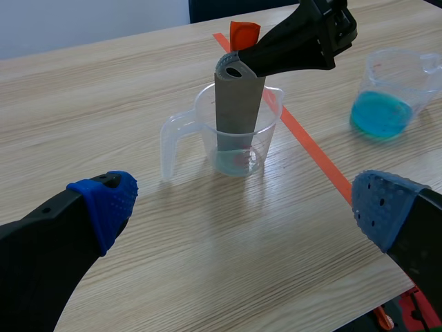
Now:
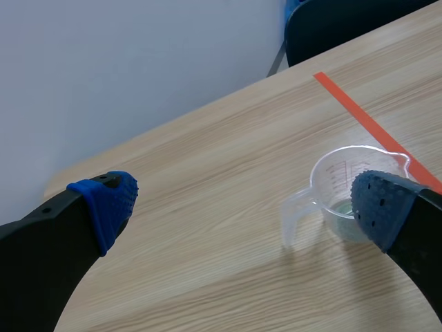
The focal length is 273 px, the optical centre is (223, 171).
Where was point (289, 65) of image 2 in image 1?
[191, 21]
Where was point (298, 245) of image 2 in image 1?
[177, 181]
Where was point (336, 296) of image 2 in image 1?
[209, 224]
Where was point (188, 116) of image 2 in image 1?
[69, 50]
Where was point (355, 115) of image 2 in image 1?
hidden
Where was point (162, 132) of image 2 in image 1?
[32, 62]
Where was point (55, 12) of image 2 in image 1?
out of view
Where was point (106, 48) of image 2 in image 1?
out of view
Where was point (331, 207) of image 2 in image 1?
[214, 147]
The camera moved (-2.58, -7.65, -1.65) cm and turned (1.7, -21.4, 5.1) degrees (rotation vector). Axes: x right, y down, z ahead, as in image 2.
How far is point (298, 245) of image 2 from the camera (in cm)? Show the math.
In image 1: (177, 181)
Lens distortion: small
With the camera's turn undone = (177, 181) rotated by (-1.7, 21.4, -5.1) degrees = (282, 189)
Parallax in y = 189 - 245 = -56 px
Pixels from centre = 189 - 171 = 18 px
Depth = (focal length × move down - pixels from centre × move ahead) / parallax = (273 × (-7.65) - 18 × (-1.65)) / (-56) = (-2088.45 - (-29.7)) / (-56) = -2058.75 / (-56) = 36.8 cm
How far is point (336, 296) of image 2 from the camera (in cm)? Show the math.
In image 1: (209, 224)
Lens distortion: small
With the camera's turn undone = (209, 224) rotated by (-1.7, 21.4, -5.1) degrees = (320, 232)
Parallax in y = 232 - 296 = -64 px
Pixels from centre = 232 - 171 = 61 px
Depth = (focal length × move down - pixels from centre × move ahead) / parallax = (273 × (-7.65) - 61 × (-1.65)) / (-64) = (-2088.45 - (-100.65)) / (-64) = -1987.8 / (-64) = 31.1 cm
